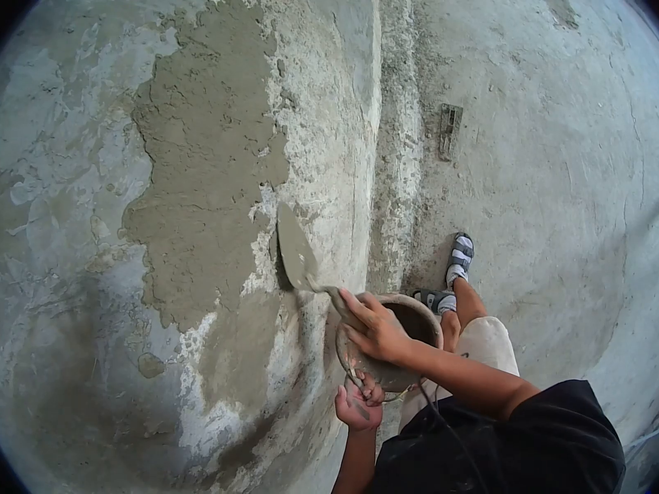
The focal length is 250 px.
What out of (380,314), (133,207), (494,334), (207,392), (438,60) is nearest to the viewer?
(133,207)

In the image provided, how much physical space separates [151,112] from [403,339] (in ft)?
1.538

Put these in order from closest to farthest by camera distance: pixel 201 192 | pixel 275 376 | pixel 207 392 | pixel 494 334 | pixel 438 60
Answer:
pixel 201 192
pixel 207 392
pixel 275 376
pixel 494 334
pixel 438 60

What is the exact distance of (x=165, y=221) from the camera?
0.217 m

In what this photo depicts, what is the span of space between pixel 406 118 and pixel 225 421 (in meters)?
1.257

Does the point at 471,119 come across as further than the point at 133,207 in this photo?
Yes

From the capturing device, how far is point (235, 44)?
0.230 metres

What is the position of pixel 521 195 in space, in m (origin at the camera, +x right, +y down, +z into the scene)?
(0.896, -0.246, 0.918)

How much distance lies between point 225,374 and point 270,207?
0.268 metres

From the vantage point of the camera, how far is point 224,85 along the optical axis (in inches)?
9.59

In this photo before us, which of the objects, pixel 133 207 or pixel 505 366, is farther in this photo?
pixel 505 366

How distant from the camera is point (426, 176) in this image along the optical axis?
3.593 ft

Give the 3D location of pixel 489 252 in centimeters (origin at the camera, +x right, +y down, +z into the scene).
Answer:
(76.4, 2.5, 103.8)

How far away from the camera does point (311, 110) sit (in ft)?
1.522

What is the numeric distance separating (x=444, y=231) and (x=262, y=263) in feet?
3.203

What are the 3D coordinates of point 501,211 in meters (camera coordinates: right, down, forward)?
(0.802, -0.170, 0.983)

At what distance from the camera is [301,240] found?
45.2cm

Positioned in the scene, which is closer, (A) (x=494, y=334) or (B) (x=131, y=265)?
(B) (x=131, y=265)

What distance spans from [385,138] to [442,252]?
23.62 inches

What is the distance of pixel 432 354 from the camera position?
38.4 cm

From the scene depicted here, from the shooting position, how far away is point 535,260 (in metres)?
0.938

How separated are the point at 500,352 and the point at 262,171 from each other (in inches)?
25.93

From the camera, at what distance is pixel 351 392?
434mm
